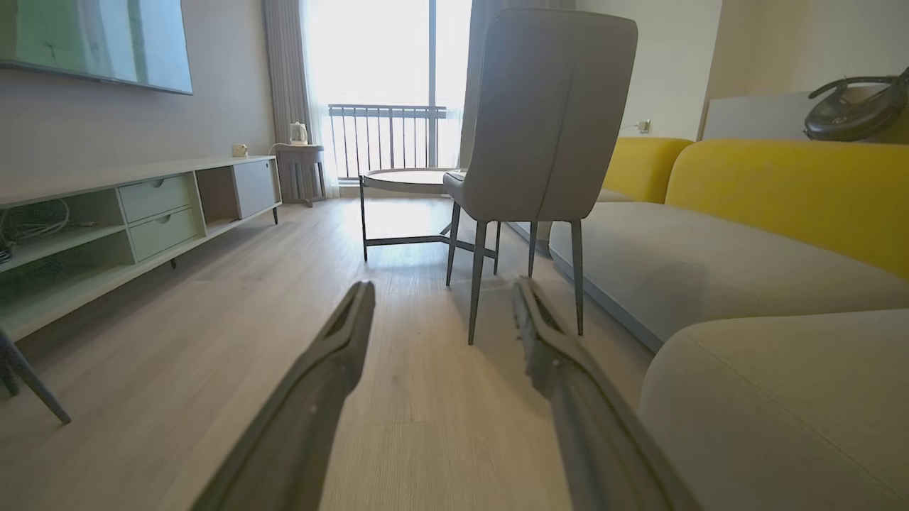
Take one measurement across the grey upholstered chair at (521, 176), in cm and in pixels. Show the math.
Actual size ≈ 41.6 cm
Edges: (468, 166), (599, 191)
Size in pixels = sqrt((599 - 468)^2 + (191 - 166)^2) = 133 px
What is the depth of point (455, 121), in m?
3.884
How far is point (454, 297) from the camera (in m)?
1.477
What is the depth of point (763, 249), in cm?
97.7
